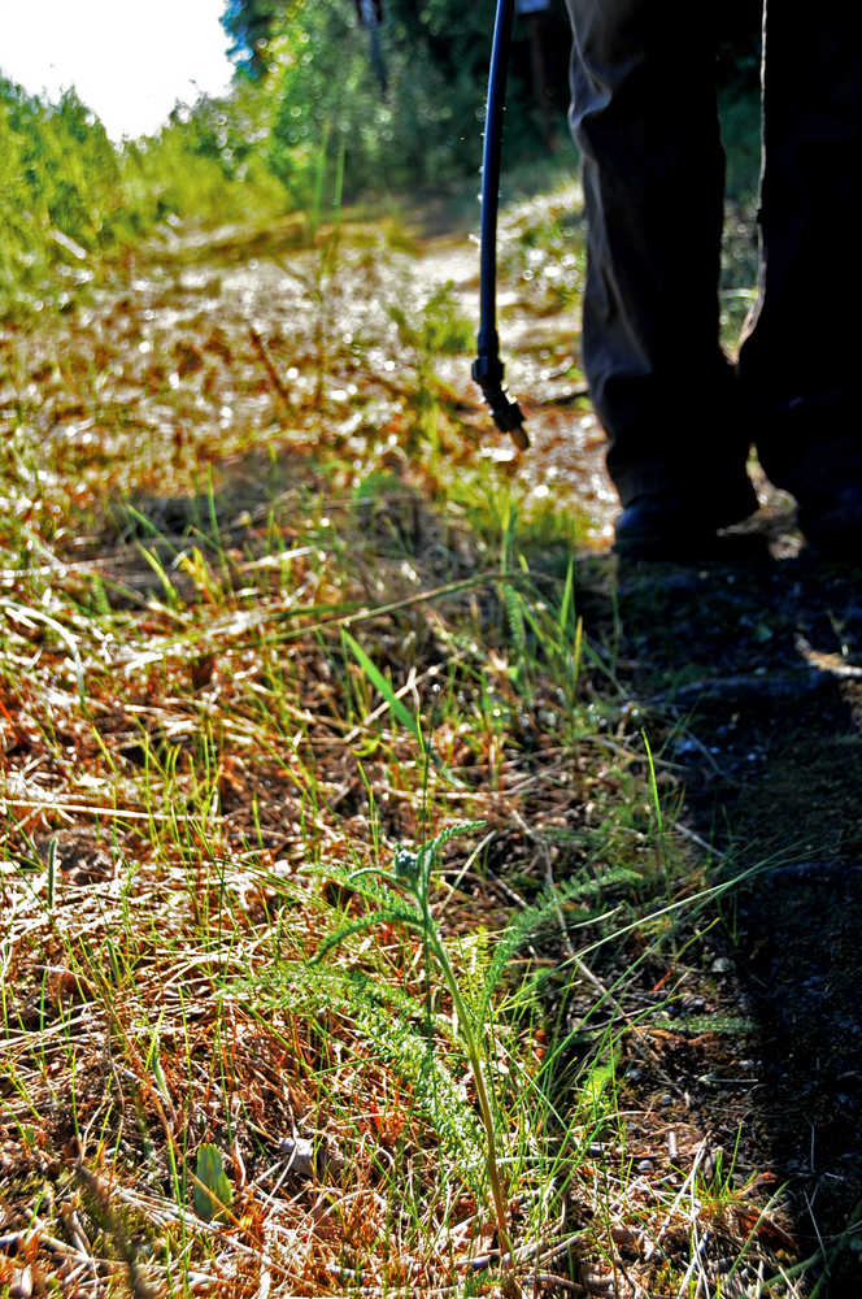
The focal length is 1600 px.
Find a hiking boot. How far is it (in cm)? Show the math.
Pixel: (679, 524)
Edges: (614, 541), (757, 504)
Apparent size = sqrt((757 - 614)^2 + (541 - 504)^2) = 148 px
Real size: about 18.0 cm
Depth = focal length * real size / apparent size = 1600 * 18.0 / 148 = 194.6 cm
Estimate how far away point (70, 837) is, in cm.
151.3
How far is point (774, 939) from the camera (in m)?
1.404
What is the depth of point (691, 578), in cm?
189.5
